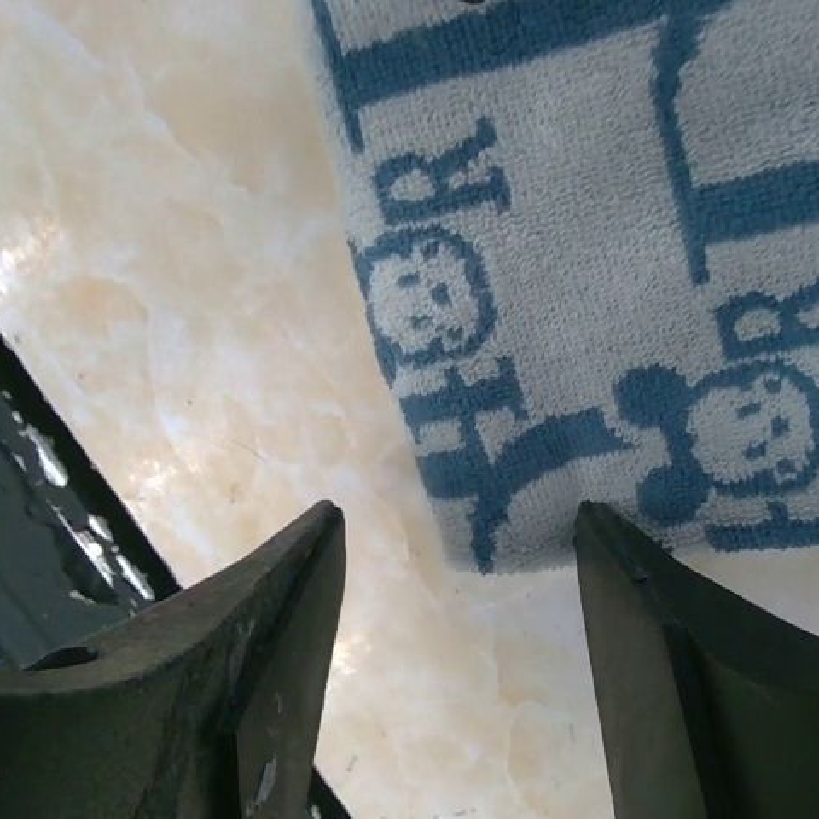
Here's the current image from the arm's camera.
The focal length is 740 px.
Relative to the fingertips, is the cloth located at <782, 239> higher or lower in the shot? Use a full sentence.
The cloth located at <782, 239> is higher in the shot.
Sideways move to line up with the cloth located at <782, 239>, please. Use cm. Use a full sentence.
Compared with the fingertips, the cloth located at <782, 239> sits off to the side by 5.5cm to the right.
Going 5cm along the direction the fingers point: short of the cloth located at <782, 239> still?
no
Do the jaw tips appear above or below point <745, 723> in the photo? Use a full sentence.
In the photo, the jaw tips are above point <745, 723>.
